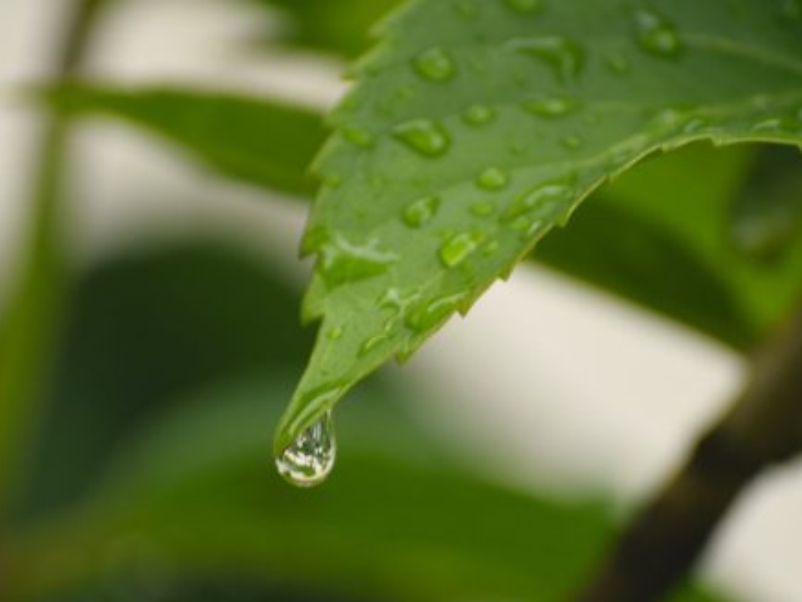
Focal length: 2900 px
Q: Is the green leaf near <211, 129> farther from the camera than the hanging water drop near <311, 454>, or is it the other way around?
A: green leaf
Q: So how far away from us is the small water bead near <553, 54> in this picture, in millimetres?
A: 203
